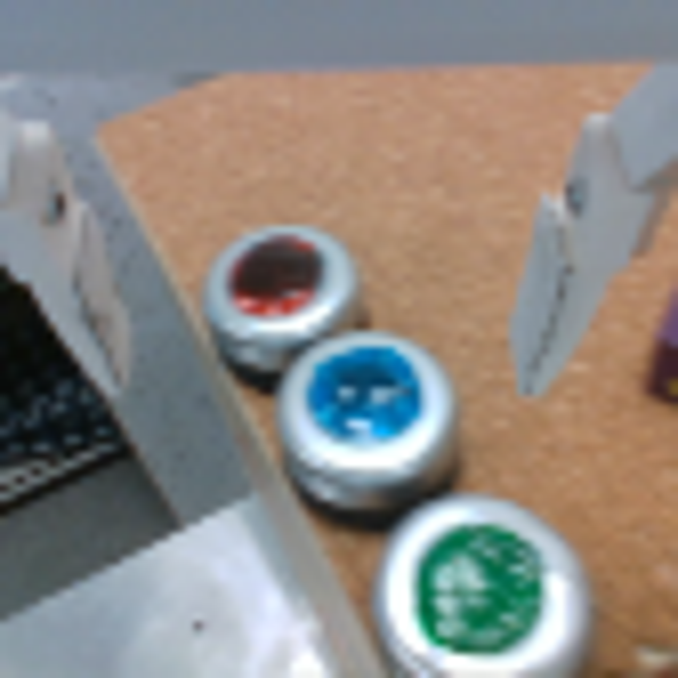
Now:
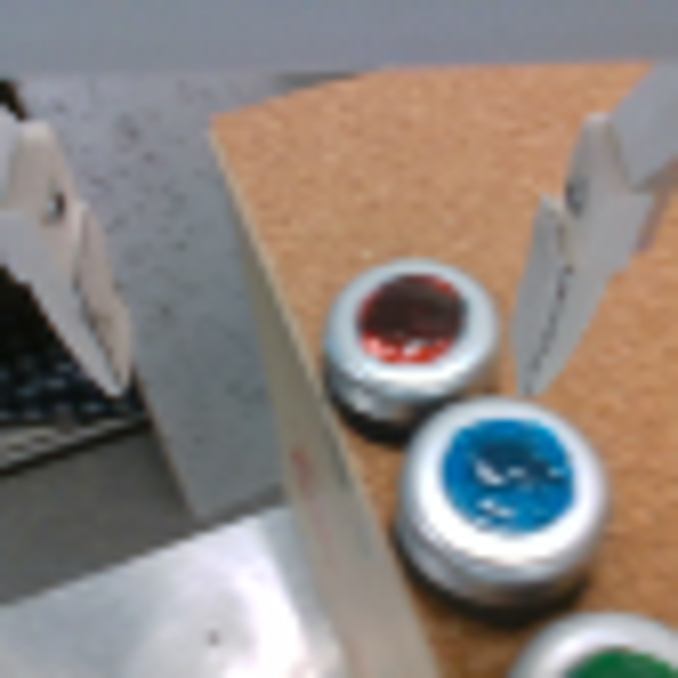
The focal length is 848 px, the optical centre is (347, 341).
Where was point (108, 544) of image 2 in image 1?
[106, 568]
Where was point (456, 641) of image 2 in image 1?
[346, 548]
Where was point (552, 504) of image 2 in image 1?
[407, 413]
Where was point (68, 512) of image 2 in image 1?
[62, 543]
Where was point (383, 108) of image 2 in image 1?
[254, 95]
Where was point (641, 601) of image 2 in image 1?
[504, 488]
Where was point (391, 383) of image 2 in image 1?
[267, 334]
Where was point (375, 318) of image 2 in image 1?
[245, 280]
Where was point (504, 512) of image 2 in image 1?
[364, 426]
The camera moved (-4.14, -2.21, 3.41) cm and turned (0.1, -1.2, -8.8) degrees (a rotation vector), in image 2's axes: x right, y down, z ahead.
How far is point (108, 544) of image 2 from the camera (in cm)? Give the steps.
Match in image 1: (106, 568)
Lens distortion: small
Without the rotation = (106, 568) rotated by (-0.1, 1.2, 8.8) degrees = (93, 530)
Shift in x = 93 - 108 = -15 px
Pixels from centre = 93 - 347 = -254 px
Depth = (focal length * move right - pixels from centre * move ahead) / shift = (848 * (-4.14) - (-254) * 3.41) / (-15) = (-3510.72 - (-866.14)) / (-15) = -2644.58 / (-15) = 176.3 cm
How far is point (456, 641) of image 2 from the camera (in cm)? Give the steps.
Match in image 1: (346, 548)
Lens distortion: small
Without the rotation = (346, 548) rotated by (-0.1, 1.2, 8.8) degrees = (332, 548)
Shift in x = 332 - 456 = -124 px
Pixels from centre = 332 - 347 = -15 px
Depth = (focal length * move right - pixels from centre * move ahead) / shift = (848 * (-4.14) - (-15) * 3.41) / (-124) = (-3510.72 - (-51.15)) / (-124) = -3459.57 / (-124) = 27.9 cm
